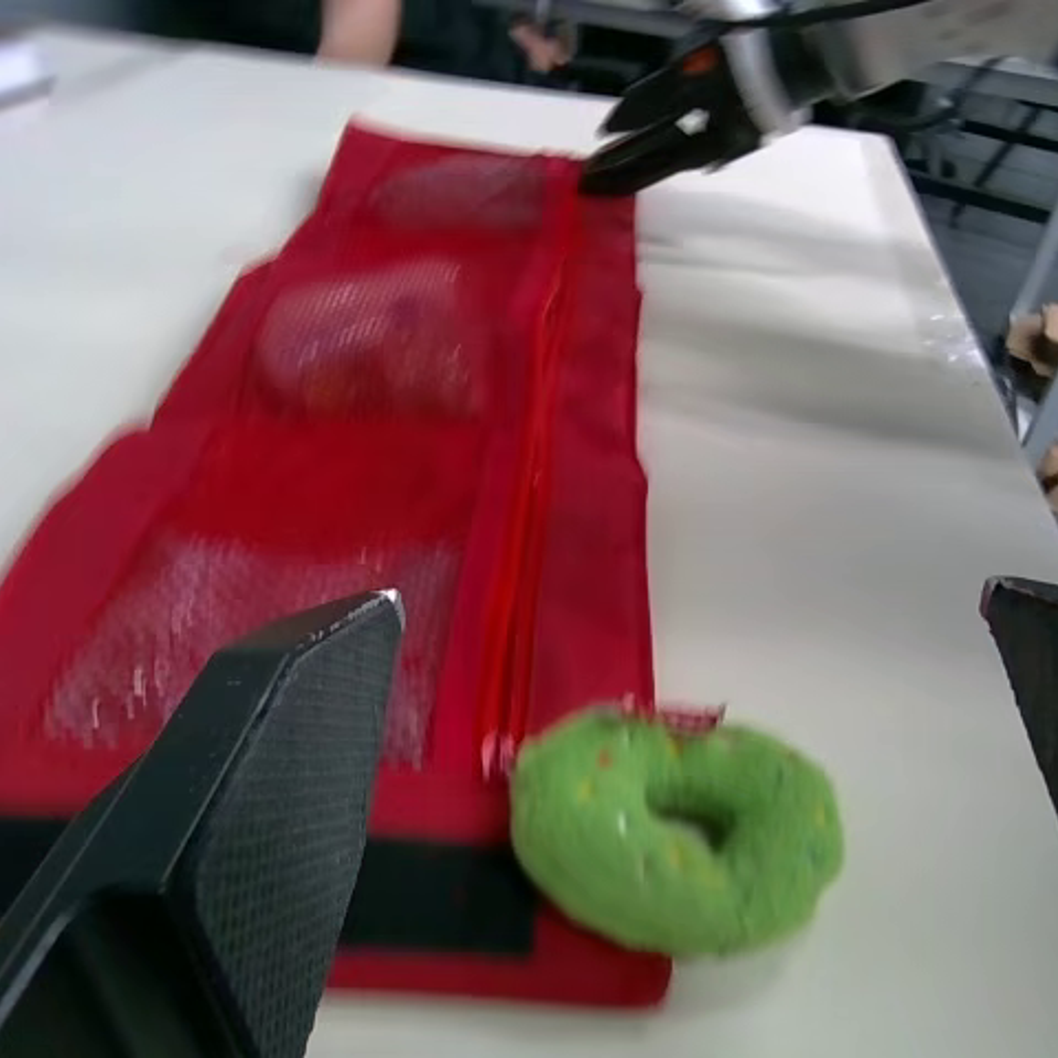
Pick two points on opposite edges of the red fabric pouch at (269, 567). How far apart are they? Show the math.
True size: about 17.7 cm
Edge pixels: (12, 567), (644, 567)
Apparent size = 644 - 12 = 632 px
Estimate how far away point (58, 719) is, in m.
0.20
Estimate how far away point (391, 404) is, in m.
0.30
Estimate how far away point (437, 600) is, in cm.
24.0
